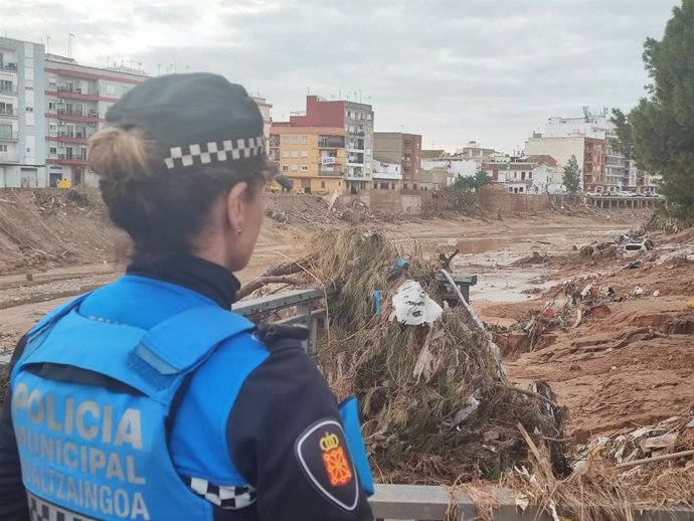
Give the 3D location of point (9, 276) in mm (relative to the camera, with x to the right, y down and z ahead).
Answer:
(-14089, 651, 32062)

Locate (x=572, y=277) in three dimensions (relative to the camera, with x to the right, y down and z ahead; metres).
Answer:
(8.47, 0.62, 28.81)

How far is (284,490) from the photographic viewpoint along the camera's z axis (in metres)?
1.26

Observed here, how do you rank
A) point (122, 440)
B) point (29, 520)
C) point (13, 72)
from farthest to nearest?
point (13, 72) > point (29, 520) > point (122, 440)

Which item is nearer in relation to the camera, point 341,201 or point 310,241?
point 310,241

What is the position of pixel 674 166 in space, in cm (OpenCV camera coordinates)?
(576, -165, 1351)

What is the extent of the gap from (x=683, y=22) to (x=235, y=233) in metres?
14.5

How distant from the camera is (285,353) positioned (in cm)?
133

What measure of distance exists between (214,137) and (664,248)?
98.7 ft

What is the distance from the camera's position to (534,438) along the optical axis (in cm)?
412

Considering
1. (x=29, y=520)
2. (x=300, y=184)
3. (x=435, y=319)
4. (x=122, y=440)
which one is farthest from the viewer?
(x=300, y=184)

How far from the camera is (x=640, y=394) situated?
9250 millimetres

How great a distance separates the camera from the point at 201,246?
1487mm

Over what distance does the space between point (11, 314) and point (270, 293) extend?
2175 cm

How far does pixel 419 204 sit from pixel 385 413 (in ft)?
228

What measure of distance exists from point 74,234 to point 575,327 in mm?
29588

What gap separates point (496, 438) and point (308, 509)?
2981 millimetres

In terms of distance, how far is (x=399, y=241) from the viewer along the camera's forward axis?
5695 mm

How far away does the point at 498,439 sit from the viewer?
13.4ft

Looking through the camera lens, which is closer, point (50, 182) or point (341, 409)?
point (341, 409)

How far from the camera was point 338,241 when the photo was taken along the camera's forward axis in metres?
5.10

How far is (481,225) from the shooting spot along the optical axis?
7212 centimetres

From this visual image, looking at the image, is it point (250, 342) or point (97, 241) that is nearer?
point (250, 342)
